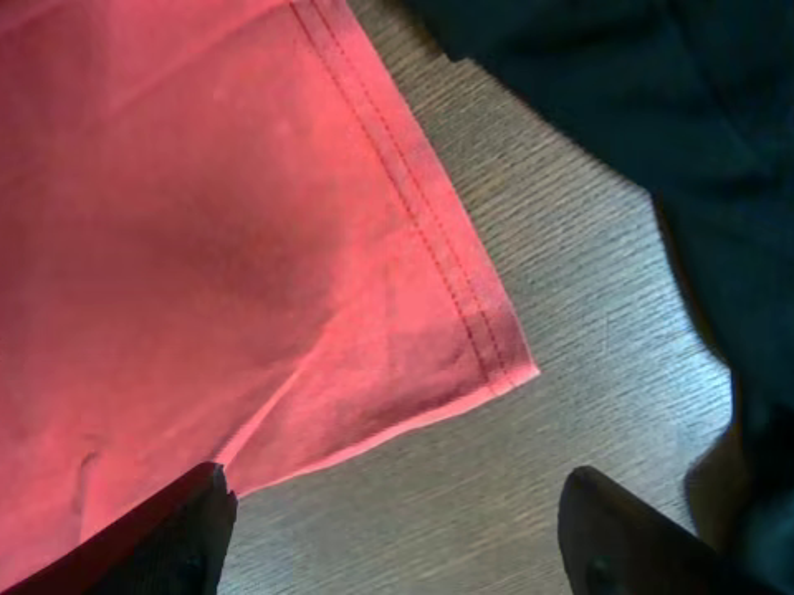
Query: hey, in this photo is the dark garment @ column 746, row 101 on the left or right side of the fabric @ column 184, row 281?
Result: right
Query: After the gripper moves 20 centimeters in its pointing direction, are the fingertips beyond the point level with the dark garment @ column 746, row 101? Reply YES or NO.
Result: YES
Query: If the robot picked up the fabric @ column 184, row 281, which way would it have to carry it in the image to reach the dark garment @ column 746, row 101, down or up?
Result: up
